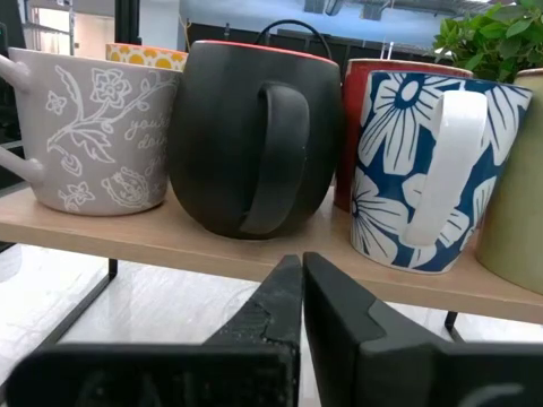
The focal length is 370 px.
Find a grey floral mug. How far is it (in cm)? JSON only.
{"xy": [94, 103], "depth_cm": 18.7}
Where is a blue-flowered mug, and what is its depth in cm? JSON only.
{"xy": [441, 120], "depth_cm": 15.3}
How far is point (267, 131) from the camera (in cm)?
14.8
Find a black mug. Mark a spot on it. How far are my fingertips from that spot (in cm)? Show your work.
Where the fingertips would meet: pixel (296, 267), depth ≈ 10.9 cm
Black mug: pixel (255, 129), depth ≈ 17.2 cm
Forward = object depth − fingertip depth = 17.2 − 10.9 = 6.3 cm
Right of the fingertips ≈ -1.3 cm
Down from the fingertips ≈ -5.4 cm
Total distance = √(forward² + right² + down²) = √(6.3² + (-1.3)² + (-5.4)²) = 8.4 cm
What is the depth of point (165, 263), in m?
0.199
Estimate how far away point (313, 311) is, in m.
0.085
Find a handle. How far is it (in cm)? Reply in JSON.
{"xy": [287, 107], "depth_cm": 15.2}
